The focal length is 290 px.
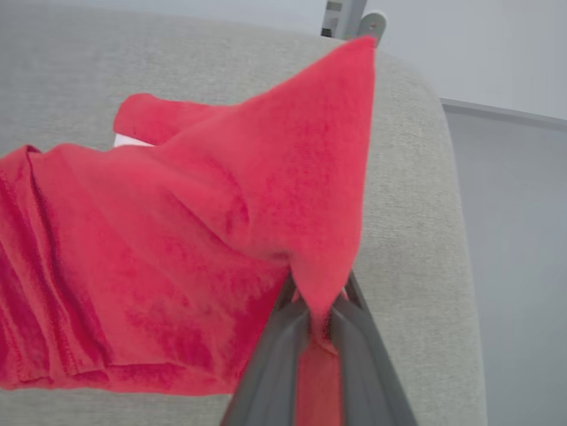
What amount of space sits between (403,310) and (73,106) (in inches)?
13.05

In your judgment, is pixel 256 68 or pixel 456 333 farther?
pixel 256 68

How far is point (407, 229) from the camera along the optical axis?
26.2cm

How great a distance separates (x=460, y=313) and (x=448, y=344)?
0.030m

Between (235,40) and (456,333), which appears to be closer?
(456,333)

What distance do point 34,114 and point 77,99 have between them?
3.5 centimetres

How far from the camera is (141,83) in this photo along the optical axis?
0.934ft

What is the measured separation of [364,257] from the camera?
247mm

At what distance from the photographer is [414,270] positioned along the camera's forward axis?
24.9cm

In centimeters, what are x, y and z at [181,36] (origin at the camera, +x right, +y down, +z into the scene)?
(-10.7, -18.5, 31.6)

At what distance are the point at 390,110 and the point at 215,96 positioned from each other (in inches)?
7.38

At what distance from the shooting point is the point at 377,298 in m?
0.235

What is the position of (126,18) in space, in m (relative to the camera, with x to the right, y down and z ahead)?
(-0.166, -0.207, 0.320)

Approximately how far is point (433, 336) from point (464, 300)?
47mm

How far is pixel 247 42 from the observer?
326mm

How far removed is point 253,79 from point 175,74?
0.246 feet

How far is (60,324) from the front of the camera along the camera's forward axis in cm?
17.0

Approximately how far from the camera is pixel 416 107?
0.328m

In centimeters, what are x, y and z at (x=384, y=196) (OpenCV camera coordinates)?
(9.7, -1.5, 27.2)

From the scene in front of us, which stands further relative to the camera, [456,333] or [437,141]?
[437,141]

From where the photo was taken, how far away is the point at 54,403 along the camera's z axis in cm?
19.2
